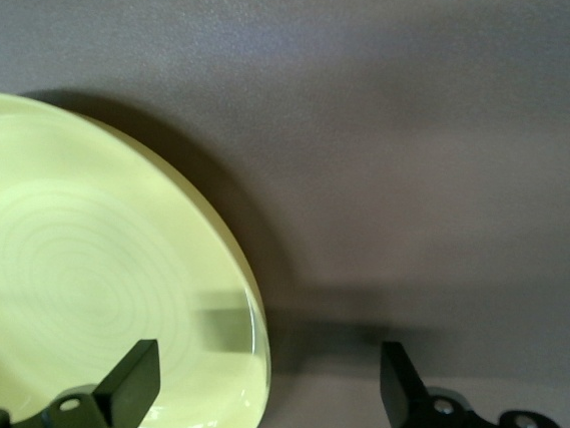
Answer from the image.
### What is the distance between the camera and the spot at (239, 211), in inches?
5.4

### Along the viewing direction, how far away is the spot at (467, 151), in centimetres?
11.1

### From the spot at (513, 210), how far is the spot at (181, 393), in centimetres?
15.6

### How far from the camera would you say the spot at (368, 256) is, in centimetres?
13.2

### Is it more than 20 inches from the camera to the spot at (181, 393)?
no

